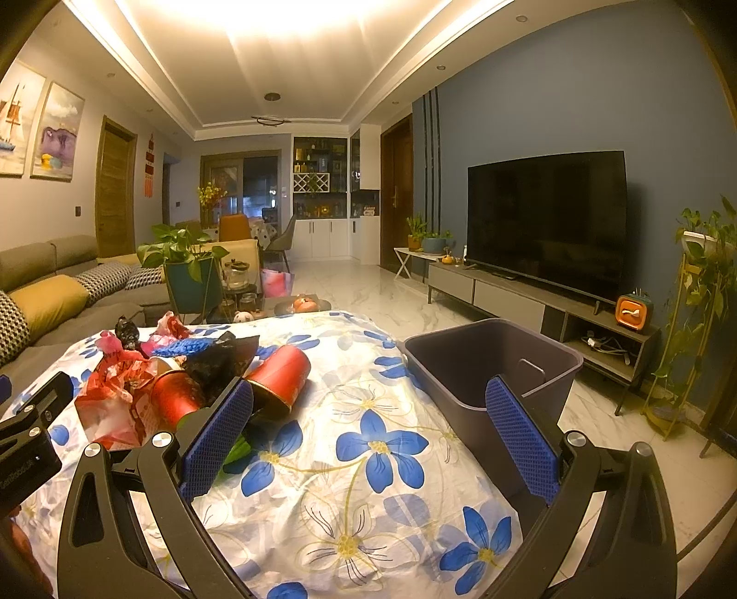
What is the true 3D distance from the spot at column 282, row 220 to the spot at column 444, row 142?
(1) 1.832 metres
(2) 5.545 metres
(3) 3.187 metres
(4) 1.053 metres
3
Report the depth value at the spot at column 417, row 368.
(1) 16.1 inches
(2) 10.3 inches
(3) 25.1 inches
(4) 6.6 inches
1
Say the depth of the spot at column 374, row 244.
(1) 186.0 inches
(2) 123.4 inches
1
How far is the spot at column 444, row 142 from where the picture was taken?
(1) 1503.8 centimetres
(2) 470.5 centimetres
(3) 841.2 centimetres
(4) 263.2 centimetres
4
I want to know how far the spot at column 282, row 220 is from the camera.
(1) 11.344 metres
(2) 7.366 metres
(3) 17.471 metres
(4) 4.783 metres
4
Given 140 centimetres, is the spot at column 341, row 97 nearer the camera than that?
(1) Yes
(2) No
2
